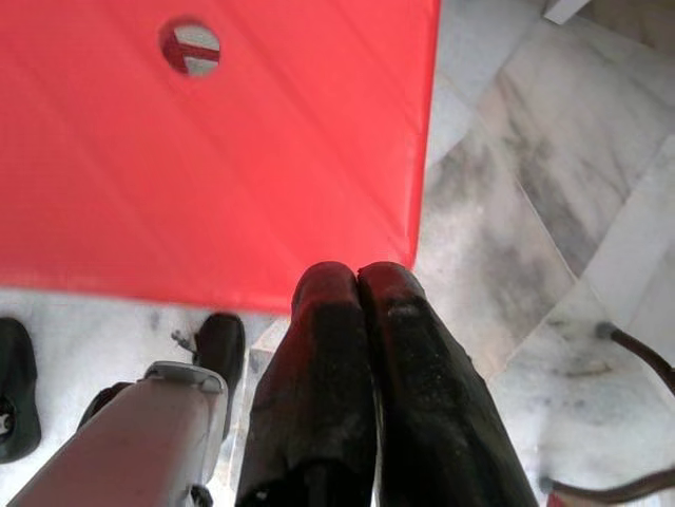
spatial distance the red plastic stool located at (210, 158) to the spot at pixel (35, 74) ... 94 mm
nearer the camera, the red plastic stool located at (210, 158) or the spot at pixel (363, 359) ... The spot at pixel (363, 359)
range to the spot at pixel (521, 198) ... 737 mm
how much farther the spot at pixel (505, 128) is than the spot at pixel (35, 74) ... 534 mm
